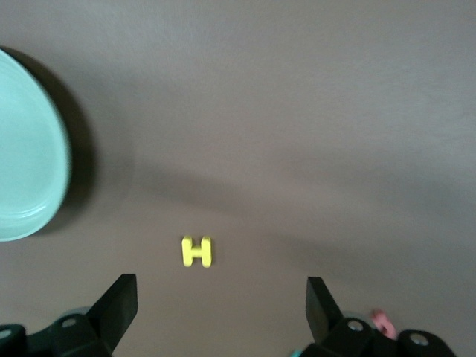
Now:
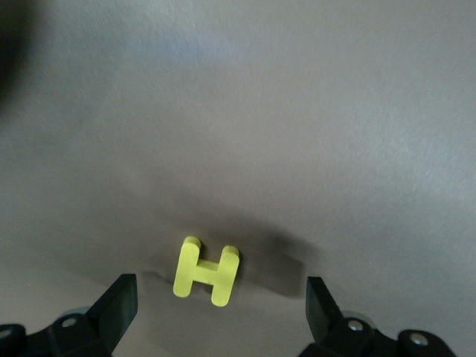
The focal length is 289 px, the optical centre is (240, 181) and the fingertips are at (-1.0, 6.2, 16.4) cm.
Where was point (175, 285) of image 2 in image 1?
[184, 261]
